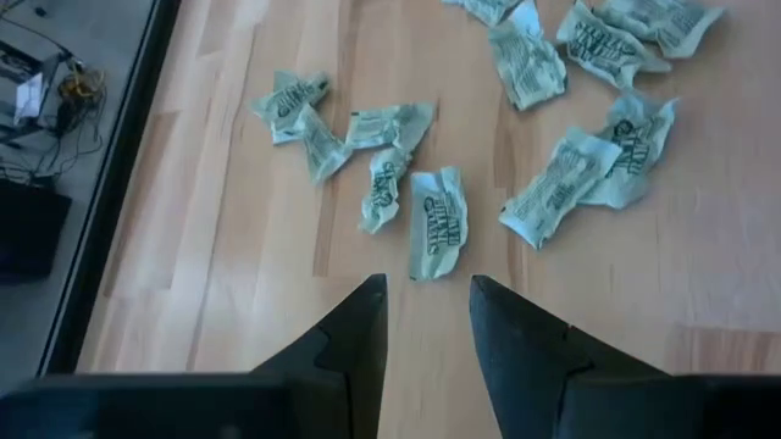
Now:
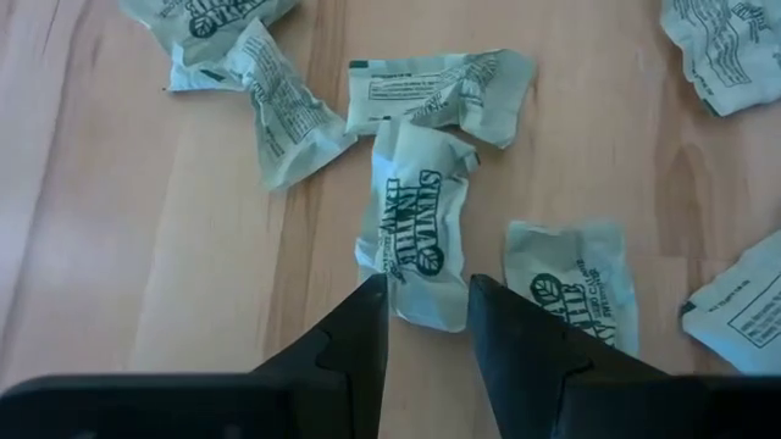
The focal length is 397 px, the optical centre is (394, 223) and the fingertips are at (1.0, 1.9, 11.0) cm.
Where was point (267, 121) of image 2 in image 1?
[312, 150]
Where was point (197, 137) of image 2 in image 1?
[283, 165]
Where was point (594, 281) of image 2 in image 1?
[449, 197]
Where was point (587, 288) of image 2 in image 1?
[445, 200]
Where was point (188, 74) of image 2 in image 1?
[279, 135]
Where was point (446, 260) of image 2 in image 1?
[392, 198]
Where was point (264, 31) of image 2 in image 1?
[310, 108]
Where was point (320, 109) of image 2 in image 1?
[336, 141]
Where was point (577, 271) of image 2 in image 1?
[442, 193]
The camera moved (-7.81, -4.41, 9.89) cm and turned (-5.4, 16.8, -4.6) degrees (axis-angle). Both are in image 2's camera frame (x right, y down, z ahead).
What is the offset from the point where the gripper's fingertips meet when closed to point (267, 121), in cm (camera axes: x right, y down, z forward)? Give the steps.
In image 1: (312, 150)
Lens distortion: small
With the camera's turn undone = (312, 150) rotated by (5.4, -16.8, 4.6) degrees = (184, 87)
Disparity in x = 184 - 267 = -83 px
Pixels from centre = 184 - 394 = -210 px
Depth = (focal length · move right - pixels from centre · move ahead) / disparity = (397 · (-7.81) - (-210) · 9.89) / (-83) = (-3100.57 - (-2076.9)) / (-83) = -1023.67 / (-83) = 12.3 cm
Right of the camera = (x - centre x) · depth / focal length = (267 - 394) · 12.3 / 397 = -3.9 cm
Down from the camera = (y - centre y) · depth / focal length = (121 - 223) · 12.3 / 397 = -3.2 cm
From the fingertips = (right, down, depth) - fingertips = (-3.9, -3.2, 12.3) - (1.0, 1.9, 11.0) = (-4.9, -5.1, 1.3) cm
Is that point where the fingertips would close? no
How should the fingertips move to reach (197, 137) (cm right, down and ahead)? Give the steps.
In image 1: (283, 165)
Lens distortion: small
With the camera's turn undone = (283, 165) rotated by (5.4, -16.8, 4.6) degrees = (146, 99)
Disparity in x = 146 - 197 = -51 px
Pixels from centre = 146 - 394 = -248 px
Depth = (focal length · move right - pixels from centre · move ahead) / disparity = (397 · (-7.81) - (-248) · 9.89) / (-51) = (-3100.57 - (-2452.72)) / (-51) = -647.85 / (-51) = 12.7 cm
Right of the camera = (x - centre x) · depth / focal length = (197 - 394) · 12.7 / 397 = -6.3 cm
Down from the camera = (y - centre y) · depth / focal length = (137 - 223) · 12.7 / 397 = -2.8 cm
From the fingertips = (right, down, depth) - fingertips = (-6.3, -2.8, 12.7) - (1.0, 1.9, 11.0) = (-7.3, -4.7, 1.7) cm
Is that point where the fingertips would close? no
